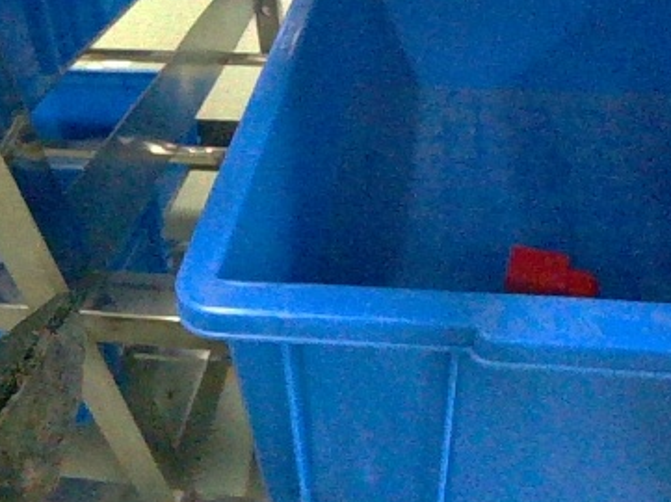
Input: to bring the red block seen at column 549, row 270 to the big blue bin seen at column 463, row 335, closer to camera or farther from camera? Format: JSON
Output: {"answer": "closer"}
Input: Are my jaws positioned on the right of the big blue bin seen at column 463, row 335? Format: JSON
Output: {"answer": false}
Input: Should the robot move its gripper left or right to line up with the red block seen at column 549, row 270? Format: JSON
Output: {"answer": "right"}
